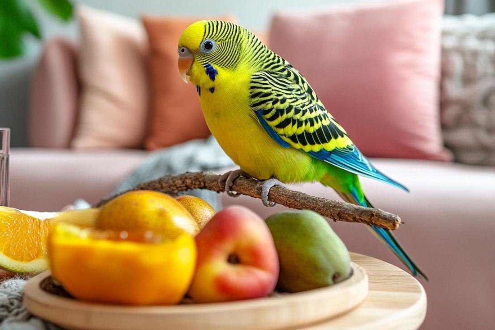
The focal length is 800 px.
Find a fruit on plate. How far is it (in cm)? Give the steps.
Position in the image: (121, 264)
Edges: (49, 256), (192, 273)
Span in the image = sqrt((192 - 49)^2 + (273 - 256)^2) = 144 px
Physical span ≈ 6.8 cm
Depth = focal length * physical span / span in the image = 800 * 6.8 / 144 = 37.8 cm
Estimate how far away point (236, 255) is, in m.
0.403
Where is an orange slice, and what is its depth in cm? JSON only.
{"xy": [20, 236], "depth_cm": 50.4}
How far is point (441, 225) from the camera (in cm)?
73.0
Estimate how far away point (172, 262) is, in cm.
37.8
